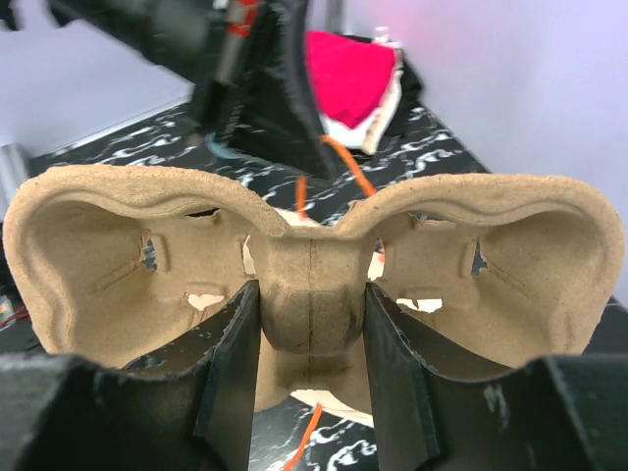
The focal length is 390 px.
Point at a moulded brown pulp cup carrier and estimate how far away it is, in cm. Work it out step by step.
Position in the image: (83, 225)
Opposite edges: (16, 283), (608, 297)
Size in the image = sqrt((608 - 16)^2 + (297 - 283)^2) = 592 px
Real size ≈ 20.0 cm
Depth = focal length * real size / size in the image = 390 * 20.0 / 592 = 13.2 cm
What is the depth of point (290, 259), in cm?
12.3
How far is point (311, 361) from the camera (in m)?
0.140
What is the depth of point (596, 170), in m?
0.550
